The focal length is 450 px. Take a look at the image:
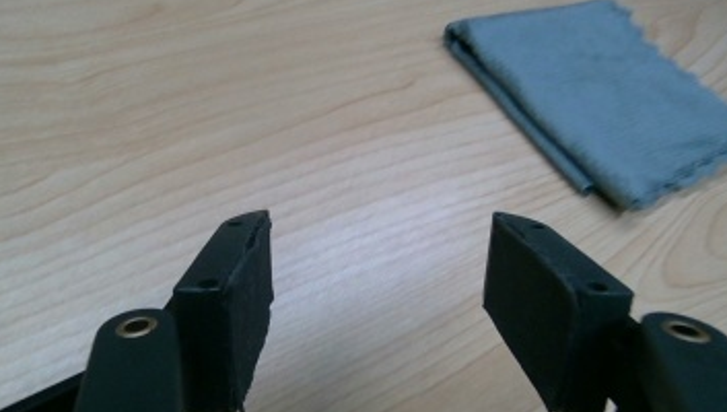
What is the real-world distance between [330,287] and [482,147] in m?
0.097

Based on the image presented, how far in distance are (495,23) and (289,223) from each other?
0.167 metres

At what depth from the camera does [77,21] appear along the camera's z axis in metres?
0.202

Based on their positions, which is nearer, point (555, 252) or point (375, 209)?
point (555, 252)

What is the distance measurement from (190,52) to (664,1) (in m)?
0.315

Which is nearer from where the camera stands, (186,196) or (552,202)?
(186,196)

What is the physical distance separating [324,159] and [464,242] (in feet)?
0.204

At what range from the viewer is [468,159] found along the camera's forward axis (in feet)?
0.628

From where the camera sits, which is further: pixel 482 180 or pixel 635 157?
pixel 635 157

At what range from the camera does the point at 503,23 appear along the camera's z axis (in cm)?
24.8

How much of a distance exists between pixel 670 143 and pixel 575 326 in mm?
192

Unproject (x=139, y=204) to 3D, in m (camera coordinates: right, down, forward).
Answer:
(-0.077, 0.000, 0.149)

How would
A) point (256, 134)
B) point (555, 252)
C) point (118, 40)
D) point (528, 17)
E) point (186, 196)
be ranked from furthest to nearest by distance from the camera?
point (528, 17) → point (118, 40) → point (256, 134) → point (186, 196) → point (555, 252)

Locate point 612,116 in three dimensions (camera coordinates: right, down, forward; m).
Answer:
(0.120, -0.043, 0.223)

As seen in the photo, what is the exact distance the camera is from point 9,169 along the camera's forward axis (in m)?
0.148

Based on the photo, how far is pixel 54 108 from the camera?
0.168 m

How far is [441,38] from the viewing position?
0.804ft

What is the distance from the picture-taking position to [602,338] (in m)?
0.071

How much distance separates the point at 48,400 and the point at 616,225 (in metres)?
0.192

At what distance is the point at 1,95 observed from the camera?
6.58 inches

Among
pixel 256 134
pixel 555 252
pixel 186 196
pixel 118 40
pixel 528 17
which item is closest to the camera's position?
pixel 555 252

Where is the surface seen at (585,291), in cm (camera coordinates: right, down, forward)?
(3.4, 1.3, 7.0)

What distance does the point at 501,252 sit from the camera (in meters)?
0.095
